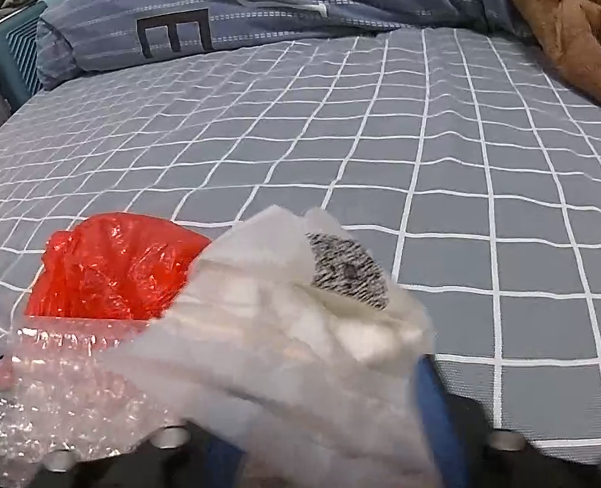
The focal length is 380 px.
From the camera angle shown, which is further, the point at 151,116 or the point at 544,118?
the point at 151,116

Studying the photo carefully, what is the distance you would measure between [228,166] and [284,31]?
14.49 inches

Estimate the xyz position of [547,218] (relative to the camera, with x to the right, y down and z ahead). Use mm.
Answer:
(144, -18, 193)

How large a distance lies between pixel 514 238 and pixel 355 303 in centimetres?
11.9

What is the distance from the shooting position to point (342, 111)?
1.094 feet

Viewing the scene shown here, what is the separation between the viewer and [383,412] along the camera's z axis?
0.103 meters

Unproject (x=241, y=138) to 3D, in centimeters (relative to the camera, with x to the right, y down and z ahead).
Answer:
(-5.2, -9.2, 32.5)

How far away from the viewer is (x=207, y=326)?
0.100 meters

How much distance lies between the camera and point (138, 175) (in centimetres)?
31.3

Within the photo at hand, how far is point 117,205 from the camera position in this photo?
279 millimetres

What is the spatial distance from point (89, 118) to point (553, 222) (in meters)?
0.585

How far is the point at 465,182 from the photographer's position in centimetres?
22.8

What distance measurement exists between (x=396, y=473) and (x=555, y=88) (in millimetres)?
420

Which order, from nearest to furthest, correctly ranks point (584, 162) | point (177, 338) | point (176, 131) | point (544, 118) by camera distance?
point (177, 338) → point (584, 162) → point (544, 118) → point (176, 131)

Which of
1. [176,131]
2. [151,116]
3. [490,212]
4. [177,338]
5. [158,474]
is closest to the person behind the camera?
[158,474]

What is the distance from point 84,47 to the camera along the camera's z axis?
63.8 centimetres

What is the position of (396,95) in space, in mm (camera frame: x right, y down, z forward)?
(89, -145, 343)

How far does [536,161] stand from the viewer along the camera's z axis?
236 millimetres

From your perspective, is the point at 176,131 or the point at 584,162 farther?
the point at 176,131

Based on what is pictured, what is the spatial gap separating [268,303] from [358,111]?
263 mm

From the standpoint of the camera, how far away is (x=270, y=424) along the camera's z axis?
0.317ft

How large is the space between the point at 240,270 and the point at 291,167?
0.554ft

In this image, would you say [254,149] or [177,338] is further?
[254,149]
